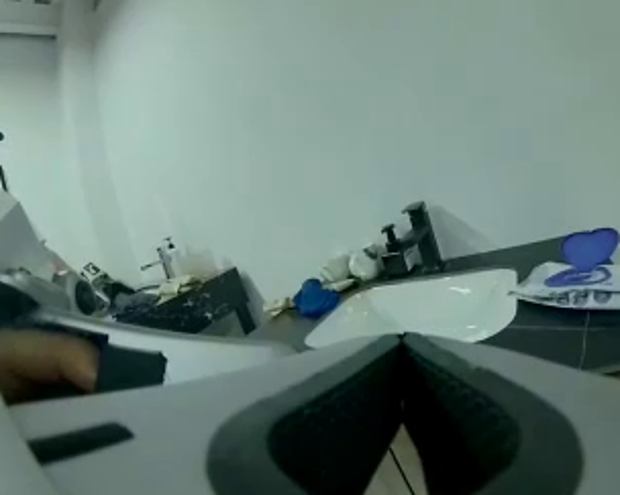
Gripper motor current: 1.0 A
camera to the point located at column 590, row 280 distance pls
Give it in centimetres. Round it. Answer: About 33 cm from the camera.
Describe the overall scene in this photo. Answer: A wrist or hand-held gripper camera looks across a dark counter with a basin and a tap set against a plain wall. Various small items sit around the basin, and more clutter rests on a dark surface further to the left. The gripper's jaws fill the bottom of the view, and part of a hand shows at the left edge.
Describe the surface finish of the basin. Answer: The basin has a smooth, glossy surface that reflects the light.
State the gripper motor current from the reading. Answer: The gripper motor current is 1.0 A.
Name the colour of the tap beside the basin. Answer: Black
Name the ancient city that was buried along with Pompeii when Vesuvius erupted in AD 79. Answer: Herculaneum
What's the depth of the spot at pixel column 421, row 172 in this frame in centimetres? Round it. Answer: It's roughly 73 cm from the lens.
